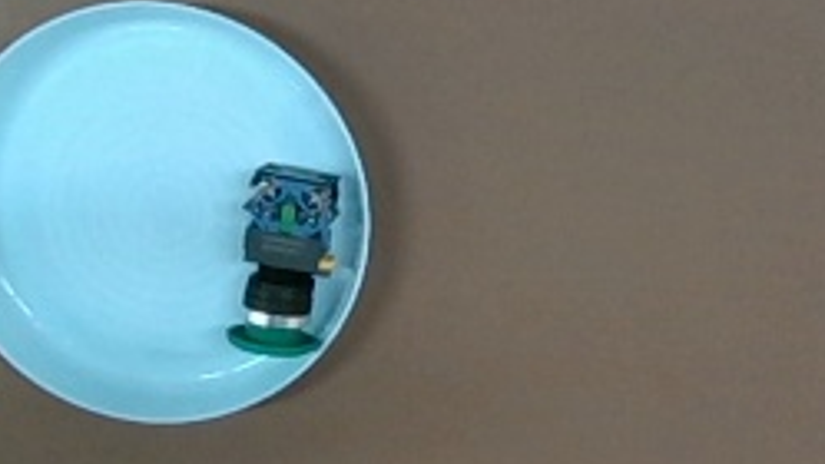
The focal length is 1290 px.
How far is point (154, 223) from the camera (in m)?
0.570
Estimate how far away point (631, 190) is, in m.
0.571
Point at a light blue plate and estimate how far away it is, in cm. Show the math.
Position in the image: (110, 140)
Edge pixels: (154, 4), (154, 422)
Span in pixels = 422 - 4 = 418 px
Actual span ≈ 18.4 cm
Depth = focal length * actual span / span in pixels = 1290 * 18.4 / 418 = 56.8 cm
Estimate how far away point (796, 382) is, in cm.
58.9
